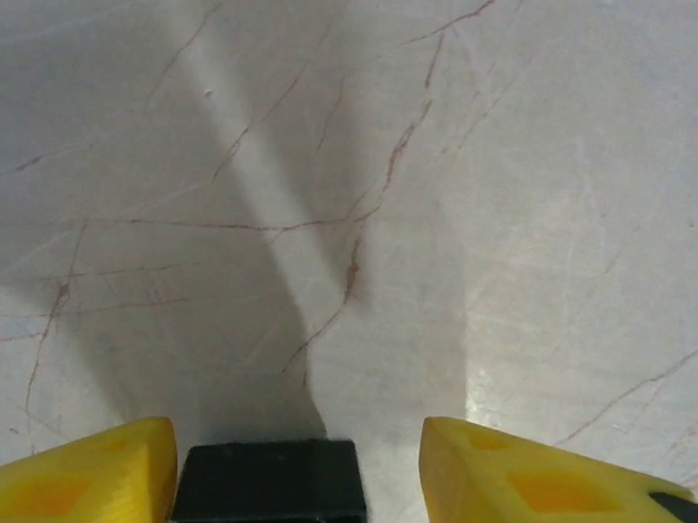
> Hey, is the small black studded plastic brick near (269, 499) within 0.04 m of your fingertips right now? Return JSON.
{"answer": true}
